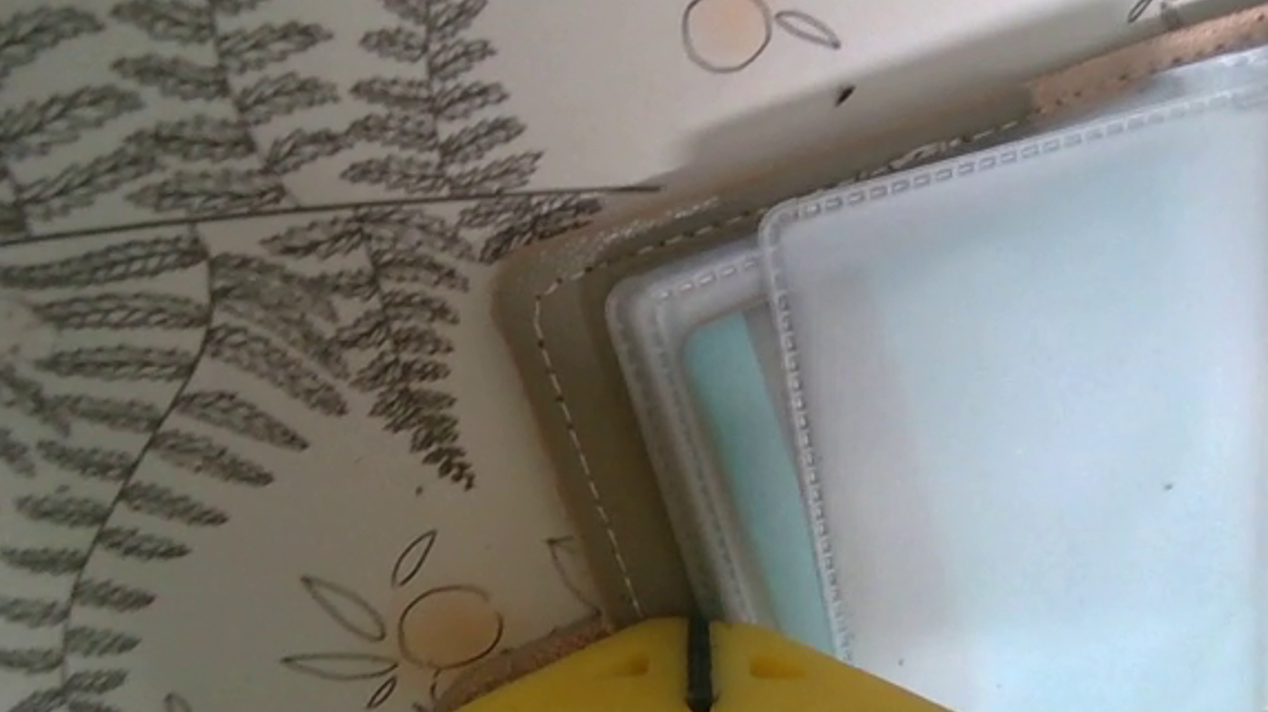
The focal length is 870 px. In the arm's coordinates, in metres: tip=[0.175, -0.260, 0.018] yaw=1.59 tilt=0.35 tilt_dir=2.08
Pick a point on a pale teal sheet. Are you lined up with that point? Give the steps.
Pale teal sheet: pixel (741, 437)
Where the gripper would land: (680, 632)
Offset right in the image ~ 0.004 m
Offset up in the image ~ 0.026 m
Image right, in the arm's axes = (cos(yaw), sin(yaw)) = (cos(1.59), sin(1.59)) = (-0.019, 1.000)
Image up, in the arm's axes = (-sin(yaw), cos(yaw)) = (-1.000, -0.019)
Move = offset right * image right + offset up * image up = 0.004 * (-0.019, 1.000) + 0.026 * (-1.000, -0.019) = (-0.026, 0.004) m
Goal = tip + move = (0.175, -0.260) + (-0.026, 0.004) = (0.149, -0.256) m
Length of the move = sqrt((-0.026)**2 + 0.004**2) = 0.026 m
Lined up (within 0.02 m)? 0.026 >= 0.02, so no
